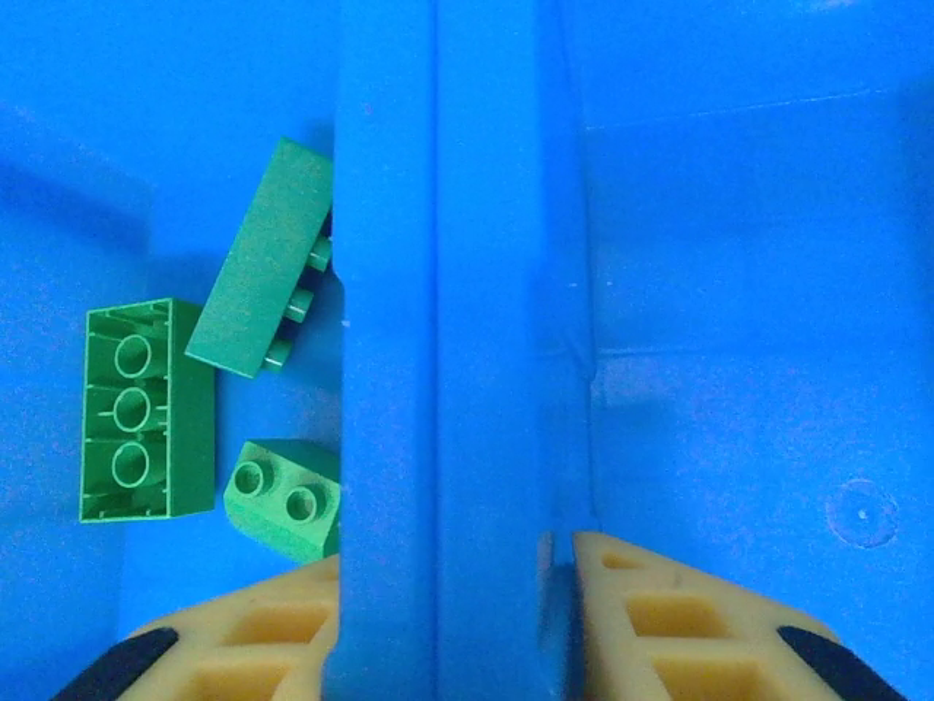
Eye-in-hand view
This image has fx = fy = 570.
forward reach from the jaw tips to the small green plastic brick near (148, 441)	7 centimetres.
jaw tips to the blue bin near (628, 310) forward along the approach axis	8 centimetres.
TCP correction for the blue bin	4 centimetres right, then 2 centimetres up.
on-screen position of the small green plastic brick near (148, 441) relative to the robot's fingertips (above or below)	Above.
